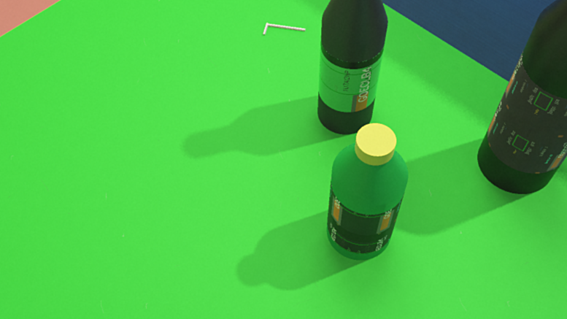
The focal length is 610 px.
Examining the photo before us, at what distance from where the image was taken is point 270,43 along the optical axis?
73.0 cm

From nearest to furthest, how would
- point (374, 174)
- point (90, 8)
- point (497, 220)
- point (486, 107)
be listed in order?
point (374, 174)
point (497, 220)
point (486, 107)
point (90, 8)

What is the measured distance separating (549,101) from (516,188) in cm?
13.3

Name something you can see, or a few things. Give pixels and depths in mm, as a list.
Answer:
- bottle (365, 193): 483 mm
- hex key (282, 27): 741 mm

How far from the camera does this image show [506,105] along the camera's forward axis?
0.55 metres

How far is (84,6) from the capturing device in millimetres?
770

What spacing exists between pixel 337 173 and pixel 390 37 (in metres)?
0.29

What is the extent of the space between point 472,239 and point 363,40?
0.22 metres

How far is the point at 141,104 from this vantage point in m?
0.68

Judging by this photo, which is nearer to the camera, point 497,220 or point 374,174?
point 374,174

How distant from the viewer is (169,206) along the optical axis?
0.61m

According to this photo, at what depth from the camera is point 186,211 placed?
61.0 centimetres

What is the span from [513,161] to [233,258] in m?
0.28

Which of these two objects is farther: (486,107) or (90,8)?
(90,8)

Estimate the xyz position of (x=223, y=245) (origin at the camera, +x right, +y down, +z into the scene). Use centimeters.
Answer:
(-5.8, 8.3, 58.9)

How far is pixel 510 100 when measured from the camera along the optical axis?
0.54 m

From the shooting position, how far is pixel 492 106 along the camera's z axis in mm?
672

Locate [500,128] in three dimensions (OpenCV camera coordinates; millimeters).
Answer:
(200, -28, 568)
